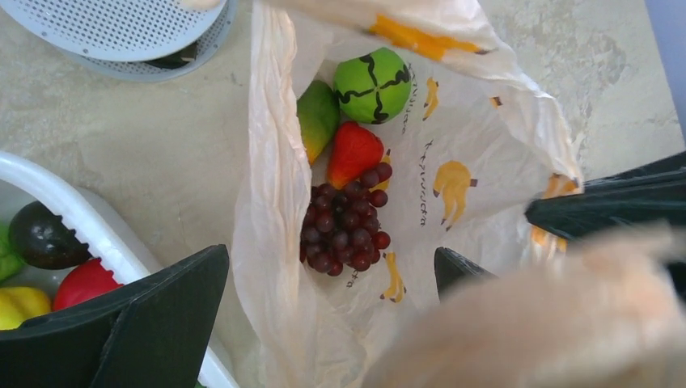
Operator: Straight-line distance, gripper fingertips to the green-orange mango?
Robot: 22.7 centimetres
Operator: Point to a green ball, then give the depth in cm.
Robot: <372, 84>, 33.4 centimetres
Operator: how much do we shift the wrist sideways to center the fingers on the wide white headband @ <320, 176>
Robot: no wide white headband in this image
